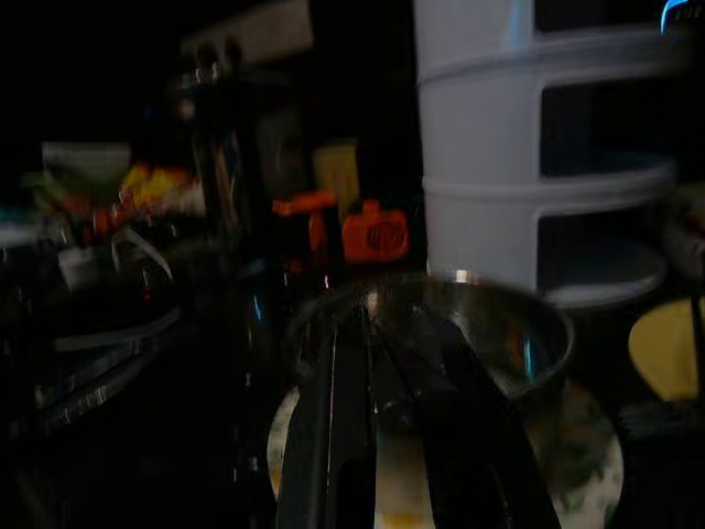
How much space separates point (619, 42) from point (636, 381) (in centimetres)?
23.8

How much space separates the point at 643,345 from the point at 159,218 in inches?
29.29

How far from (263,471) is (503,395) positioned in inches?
8.18

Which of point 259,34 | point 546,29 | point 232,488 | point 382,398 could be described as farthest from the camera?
point 259,34

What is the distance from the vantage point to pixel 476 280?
290 mm

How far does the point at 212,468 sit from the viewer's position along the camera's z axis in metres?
0.253

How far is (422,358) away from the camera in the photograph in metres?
0.082

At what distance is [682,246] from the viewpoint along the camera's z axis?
0.433 metres

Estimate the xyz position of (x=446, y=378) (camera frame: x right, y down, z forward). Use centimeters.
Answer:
(1.6, 2.1, 7.6)

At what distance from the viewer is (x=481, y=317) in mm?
281

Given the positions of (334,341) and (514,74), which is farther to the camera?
(514,74)

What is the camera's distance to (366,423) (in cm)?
7.0

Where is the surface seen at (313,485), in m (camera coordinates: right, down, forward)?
(-0.005, 0.032, 0.061)

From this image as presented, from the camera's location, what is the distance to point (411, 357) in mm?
83

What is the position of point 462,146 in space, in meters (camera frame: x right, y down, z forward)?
(0.095, -0.094, 0.389)

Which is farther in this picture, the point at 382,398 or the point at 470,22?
the point at 470,22

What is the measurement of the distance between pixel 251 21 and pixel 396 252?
536mm

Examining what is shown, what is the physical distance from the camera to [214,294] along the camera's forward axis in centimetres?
53.0

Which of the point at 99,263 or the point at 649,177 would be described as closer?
the point at 649,177

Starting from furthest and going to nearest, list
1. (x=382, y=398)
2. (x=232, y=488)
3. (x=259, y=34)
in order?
(x=259, y=34), (x=232, y=488), (x=382, y=398)

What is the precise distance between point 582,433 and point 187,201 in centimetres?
76.1

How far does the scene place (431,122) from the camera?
425 mm

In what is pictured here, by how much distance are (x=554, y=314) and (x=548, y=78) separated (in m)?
0.195
